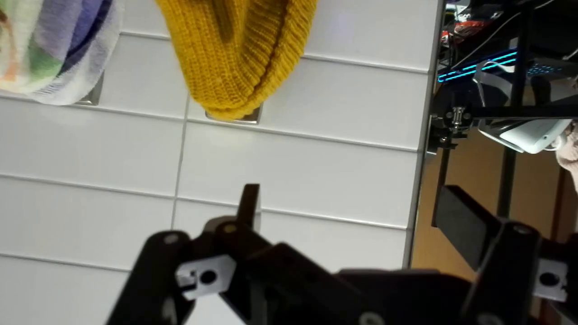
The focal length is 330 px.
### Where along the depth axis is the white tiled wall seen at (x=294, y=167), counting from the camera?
31.3 cm

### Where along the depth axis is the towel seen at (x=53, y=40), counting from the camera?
24.5 cm

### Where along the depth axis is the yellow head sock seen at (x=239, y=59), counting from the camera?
21.3 cm

